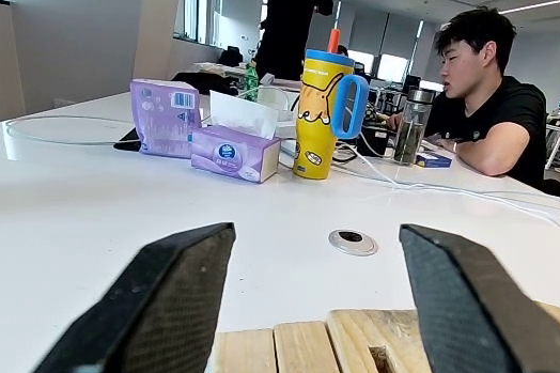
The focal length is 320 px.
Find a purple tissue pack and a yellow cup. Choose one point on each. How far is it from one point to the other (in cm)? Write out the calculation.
Purple tissue pack: pixel (165, 107), depth ≈ 50.8 cm
Yellow cup: pixel (326, 79), depth ≈ 51.1 cm
Difference across the image ≈ 25.7 cm
Depth difference = 51.1 - 50.8 = 0.3 cm
Total distance = sqrt(difference across the image^2 + depth difference^2) = sqrt(25.7^2 + 0.3^2) = 25.7 cm
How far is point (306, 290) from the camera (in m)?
0.28
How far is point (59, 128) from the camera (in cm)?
57.9
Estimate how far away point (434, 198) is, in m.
0.60
